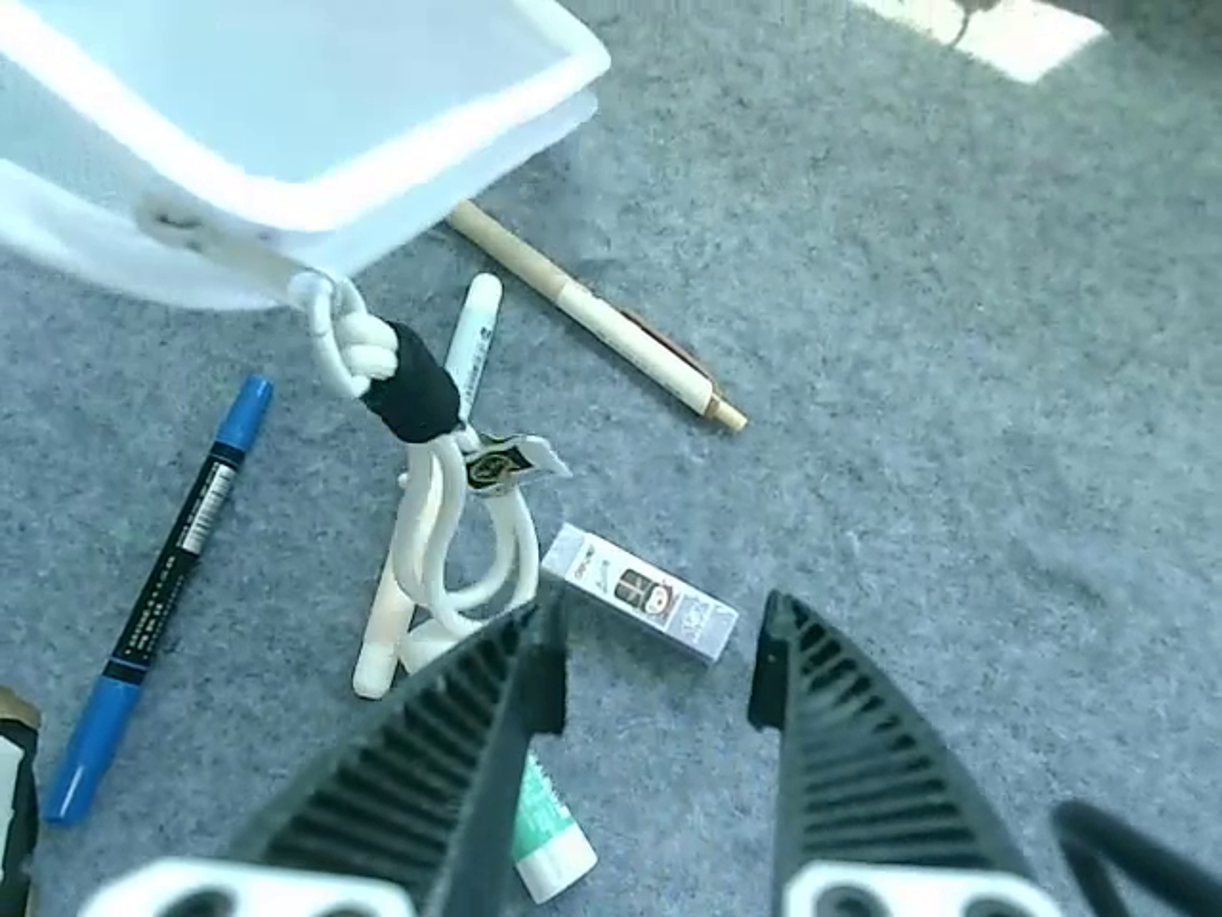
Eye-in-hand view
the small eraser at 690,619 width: 1.7 centimetres
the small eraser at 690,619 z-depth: 25.4 centimetres
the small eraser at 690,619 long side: 5.9 centimetres
